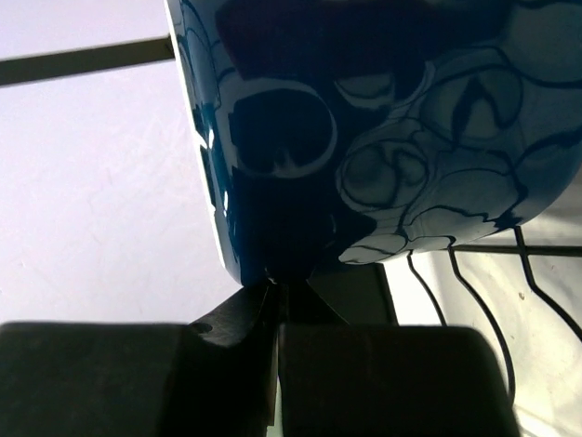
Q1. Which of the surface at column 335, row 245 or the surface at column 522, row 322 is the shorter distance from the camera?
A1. the surface at column 335, row 245

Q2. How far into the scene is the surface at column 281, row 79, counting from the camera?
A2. Looks like 75 mm.

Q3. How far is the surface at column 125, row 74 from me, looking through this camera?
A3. 595 mm from the camera.

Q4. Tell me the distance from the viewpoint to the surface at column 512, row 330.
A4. 152 mm from the camera.

